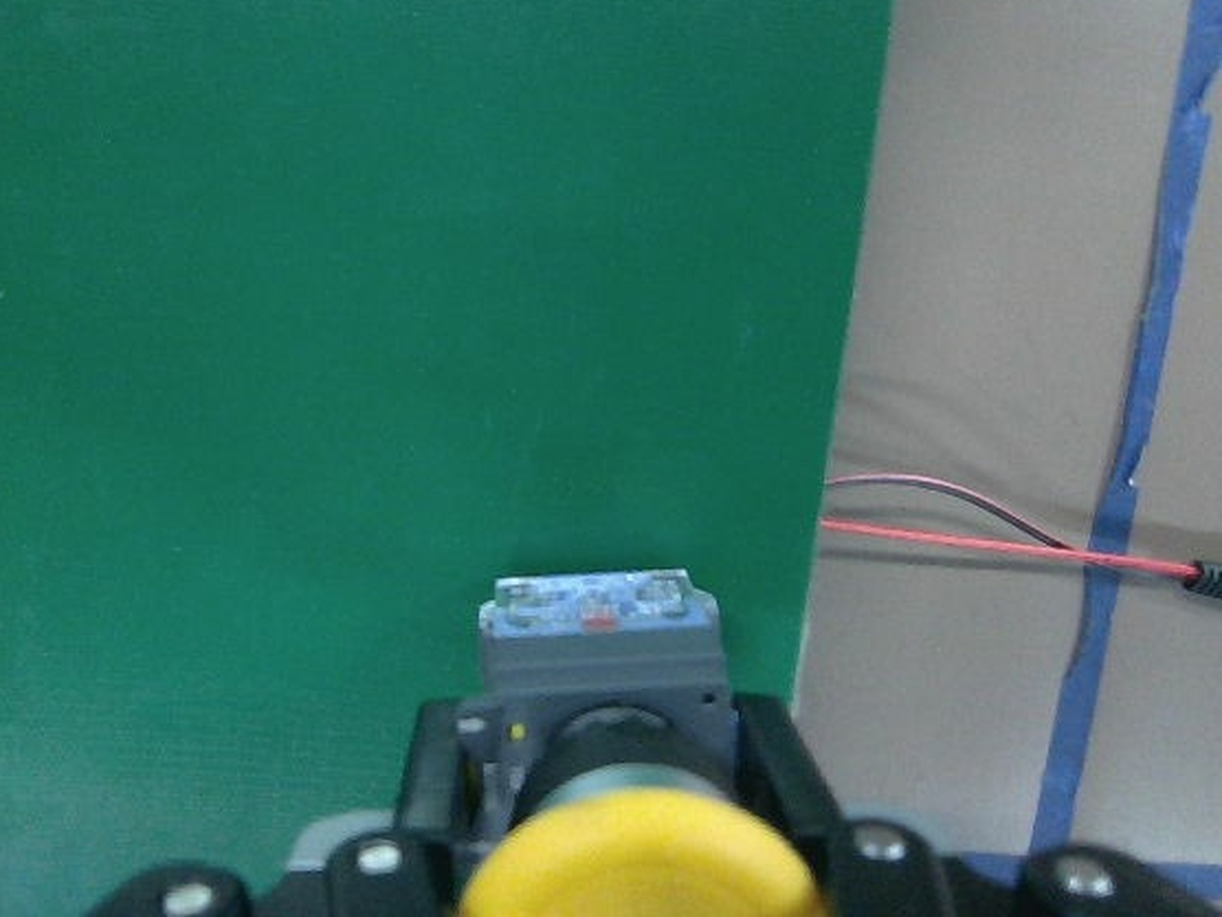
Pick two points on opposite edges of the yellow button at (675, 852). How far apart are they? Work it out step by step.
Real span ≈ 3.4 cm
Edges: (495, 852), (794, 852)
Span in pixels = 794 − 495 = 299 px
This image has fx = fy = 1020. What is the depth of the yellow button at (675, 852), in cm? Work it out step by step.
Distance = focal length × real span ÷ span in pixels = 1020 × 3.4 ÷ 299 = 11.6 cm
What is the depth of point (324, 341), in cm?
16.9
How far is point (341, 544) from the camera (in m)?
0.174
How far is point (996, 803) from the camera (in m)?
0.264
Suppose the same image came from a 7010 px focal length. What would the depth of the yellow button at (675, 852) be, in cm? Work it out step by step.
Distance = focal length × real span ÷ span in pixels = 7010 × 3.4 ÷ 299 = 79.7 cm
